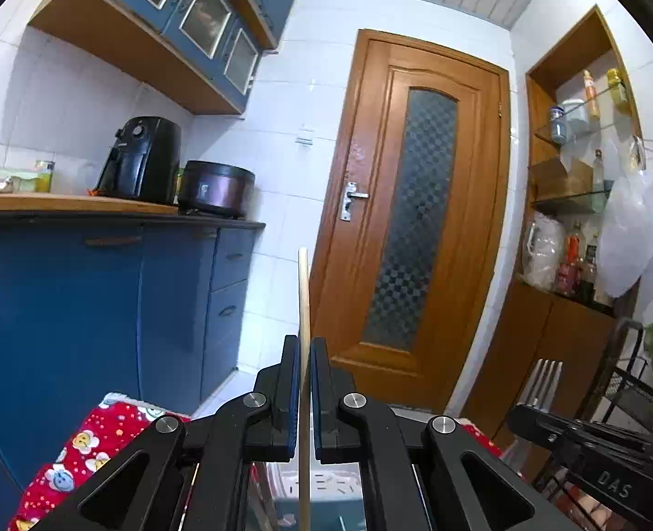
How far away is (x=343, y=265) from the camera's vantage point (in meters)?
1.304

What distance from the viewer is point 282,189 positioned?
129.4 cm

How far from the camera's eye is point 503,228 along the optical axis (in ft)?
3.941

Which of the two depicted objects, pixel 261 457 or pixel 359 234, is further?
pixel 359 234

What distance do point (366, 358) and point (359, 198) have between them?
76.3 cm

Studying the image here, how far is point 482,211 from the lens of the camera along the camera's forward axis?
3.964ft

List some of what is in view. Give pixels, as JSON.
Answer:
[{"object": "wooden chopstick", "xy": [303, 295]}]

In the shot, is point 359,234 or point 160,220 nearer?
point 160,220

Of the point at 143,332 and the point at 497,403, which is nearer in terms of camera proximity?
the point at 143,332

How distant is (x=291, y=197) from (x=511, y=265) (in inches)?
43.04

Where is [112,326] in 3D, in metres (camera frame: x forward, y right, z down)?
(0.477, -0.459, 0.132)

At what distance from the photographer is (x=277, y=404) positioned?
75mm

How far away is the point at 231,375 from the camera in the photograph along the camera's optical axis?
134.4 cm

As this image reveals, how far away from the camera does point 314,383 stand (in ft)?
0.286

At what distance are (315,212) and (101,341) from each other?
3.391 ft

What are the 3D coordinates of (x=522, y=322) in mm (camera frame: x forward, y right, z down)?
(921, 787, 219)

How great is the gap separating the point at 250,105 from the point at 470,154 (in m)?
1.130

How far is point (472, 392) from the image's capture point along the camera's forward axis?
115.4 cm
